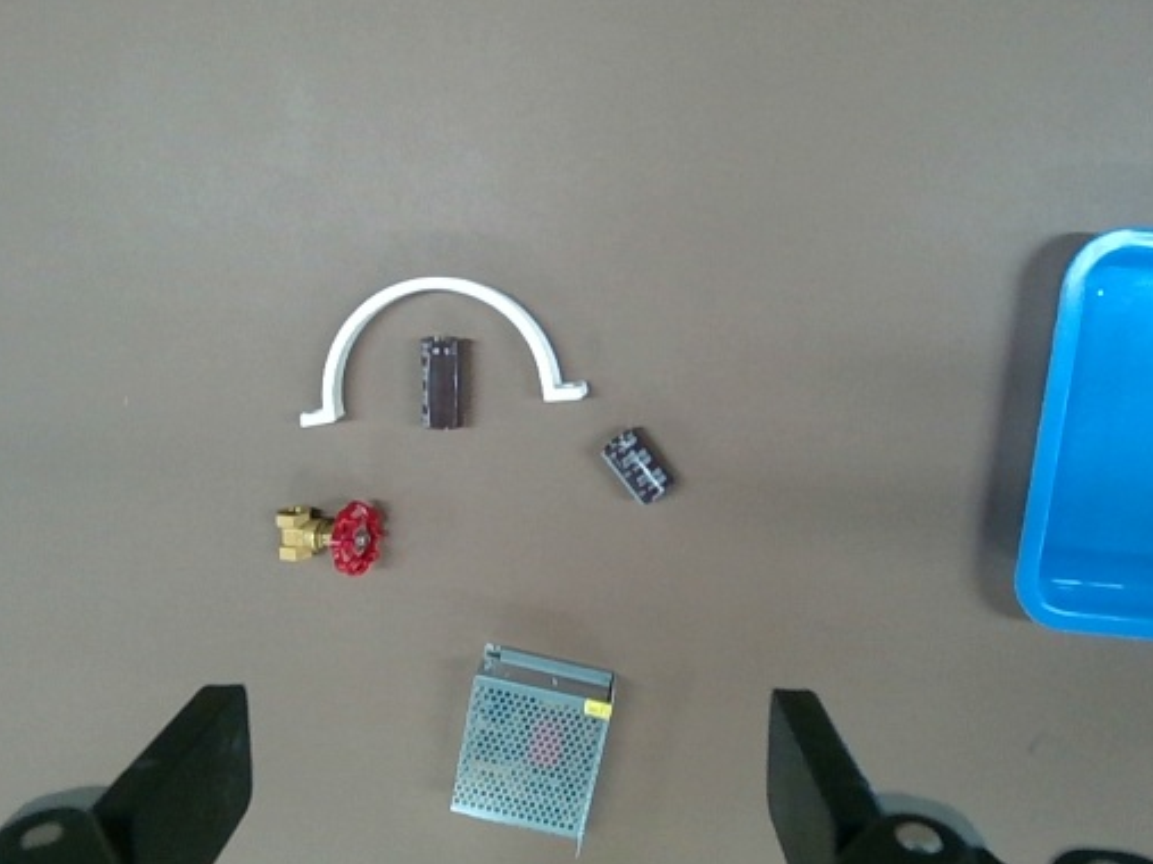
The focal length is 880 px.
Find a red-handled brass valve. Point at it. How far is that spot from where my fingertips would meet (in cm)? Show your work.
Where the fingertips would meet: at (509, 738), depth ≈ 16.4 cm
Red-handled brass valve: at (353, 533), depth ≈ 60.9 cm
Ahead = object depth - fingertip depth = 60.9 - 16.4 = 44.5 cm
Right of the fingertips ≈ -13.5 cm
Down from the fingertips ≈ 2.6 cm
Total distance = √(ahead² + right² + down²) = √(44.5² + (-13.5)² + 2.6²) = 46.6 cm
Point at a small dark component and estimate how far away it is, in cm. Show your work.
Location: (631, 453)
Edges: (616, 435), (659, 497)
Span in the image = √((659 - 616)² + (497 - 435)²) = 75 px
Actual span ≈ 5.1 cm
Depth = focal length × actual span / span in the image = 880 × 5.1 / 75 = 59.8 cm
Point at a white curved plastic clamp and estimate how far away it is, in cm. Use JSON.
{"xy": [560, 389], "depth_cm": 59.2}
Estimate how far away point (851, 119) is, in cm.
57.1
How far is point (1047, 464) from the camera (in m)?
0.564
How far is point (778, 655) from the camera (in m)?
0.634
